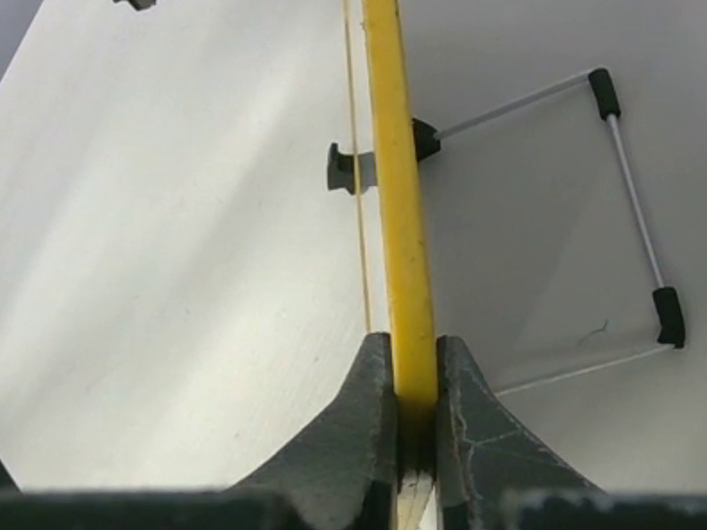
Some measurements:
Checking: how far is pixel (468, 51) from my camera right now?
about 453 mm
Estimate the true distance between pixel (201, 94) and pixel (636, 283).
about 388 mm
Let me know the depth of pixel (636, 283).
about 347 mm
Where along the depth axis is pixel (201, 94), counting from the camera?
about 612 mm
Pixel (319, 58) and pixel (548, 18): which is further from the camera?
pixel (319, 58)
